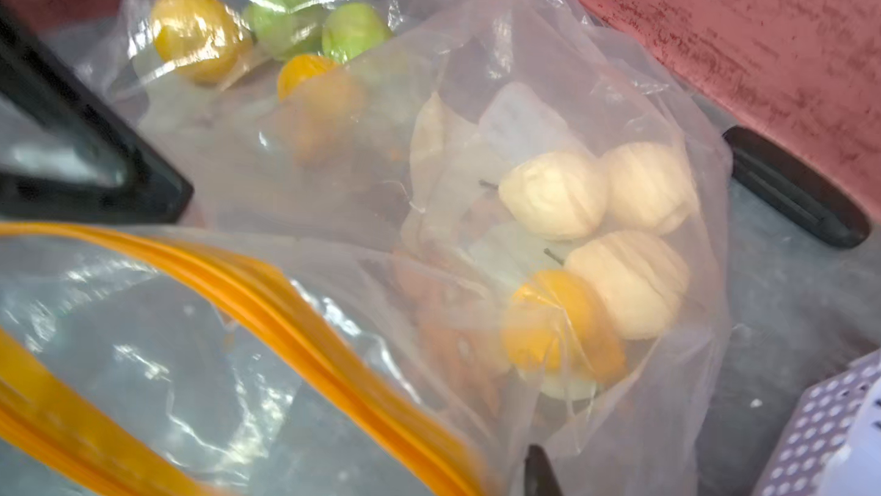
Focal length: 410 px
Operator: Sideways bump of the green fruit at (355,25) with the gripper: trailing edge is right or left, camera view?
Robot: Right
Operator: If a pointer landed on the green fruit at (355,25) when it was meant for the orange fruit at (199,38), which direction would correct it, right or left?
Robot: Left
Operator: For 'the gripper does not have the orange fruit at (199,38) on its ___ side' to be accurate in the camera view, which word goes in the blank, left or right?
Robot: Right
